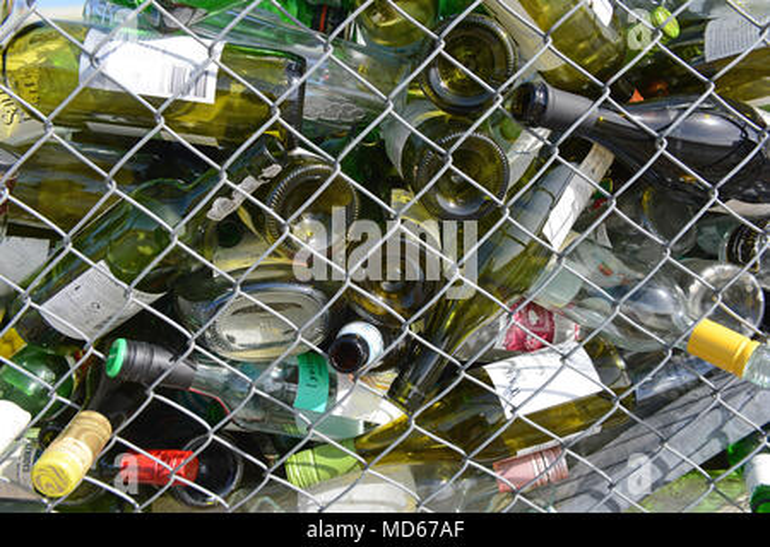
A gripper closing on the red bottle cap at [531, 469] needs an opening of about 0.024 m.
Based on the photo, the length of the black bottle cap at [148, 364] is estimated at 0.060 m.
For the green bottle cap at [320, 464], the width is 0.026 m.
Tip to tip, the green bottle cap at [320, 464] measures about 0.053 m.
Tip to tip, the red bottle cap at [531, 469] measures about 0.053 m.
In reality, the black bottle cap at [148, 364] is 0.028 m wide.
